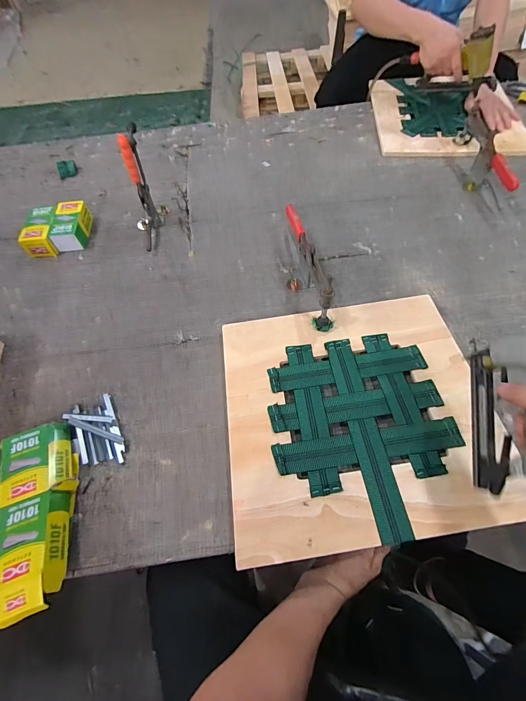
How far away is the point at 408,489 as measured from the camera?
18.73 inches

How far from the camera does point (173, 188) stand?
897mm

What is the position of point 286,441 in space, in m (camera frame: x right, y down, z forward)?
(0.037, 0.145, 0.522)

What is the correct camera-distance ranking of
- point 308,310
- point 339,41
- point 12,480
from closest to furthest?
point 12,480, point 308,310, point 339,41

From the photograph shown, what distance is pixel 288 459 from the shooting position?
501mm

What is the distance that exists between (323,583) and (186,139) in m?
1.172

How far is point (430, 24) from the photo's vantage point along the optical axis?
82.5 cm

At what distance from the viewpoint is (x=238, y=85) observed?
2.146 m

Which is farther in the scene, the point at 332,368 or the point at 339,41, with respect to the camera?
the point at 339,41

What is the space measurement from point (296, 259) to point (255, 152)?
45.4 cm

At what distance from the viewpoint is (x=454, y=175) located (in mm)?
858

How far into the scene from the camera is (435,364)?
0.571 meters

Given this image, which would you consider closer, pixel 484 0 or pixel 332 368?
pixel 332 368

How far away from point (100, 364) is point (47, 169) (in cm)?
71.5

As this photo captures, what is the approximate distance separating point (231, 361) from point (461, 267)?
1.749 feet

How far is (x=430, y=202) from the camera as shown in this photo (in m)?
0.819

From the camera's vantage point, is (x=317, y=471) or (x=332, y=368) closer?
(x=317, y=471)

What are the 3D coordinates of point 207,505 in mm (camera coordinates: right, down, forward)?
(-83, 236, 495)

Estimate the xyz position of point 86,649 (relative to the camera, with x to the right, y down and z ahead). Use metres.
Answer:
(-0.435, 0.734, 0.801)

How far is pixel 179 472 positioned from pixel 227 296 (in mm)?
363

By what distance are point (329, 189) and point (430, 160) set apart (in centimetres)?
30.6

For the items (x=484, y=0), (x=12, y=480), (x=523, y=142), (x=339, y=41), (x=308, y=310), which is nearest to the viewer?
(x=12, y=480)

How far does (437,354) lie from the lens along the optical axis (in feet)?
1.898
